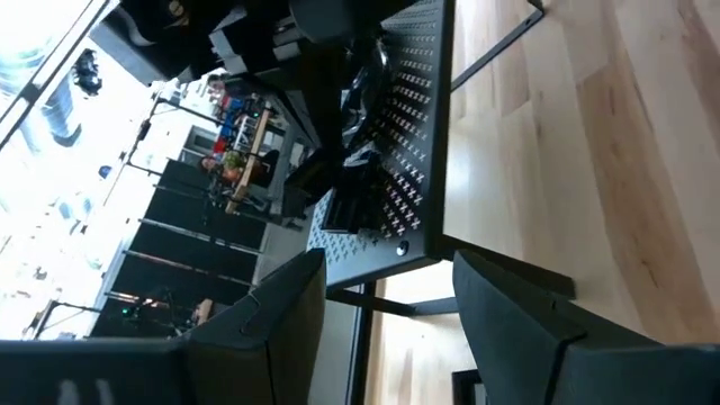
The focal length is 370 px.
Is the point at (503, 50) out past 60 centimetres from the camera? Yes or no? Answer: no
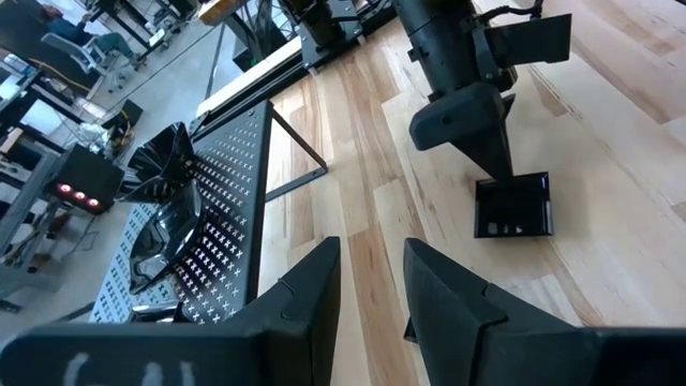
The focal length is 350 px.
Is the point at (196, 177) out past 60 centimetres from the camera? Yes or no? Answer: no
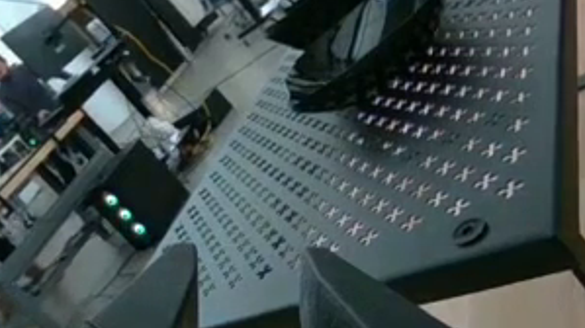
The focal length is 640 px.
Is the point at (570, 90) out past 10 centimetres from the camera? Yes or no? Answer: yes
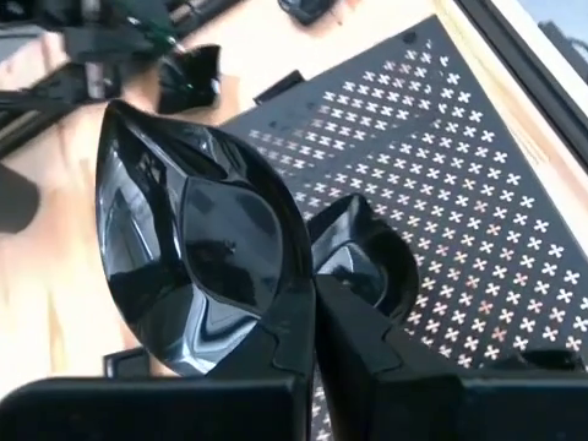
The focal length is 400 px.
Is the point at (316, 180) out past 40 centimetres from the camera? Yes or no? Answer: no
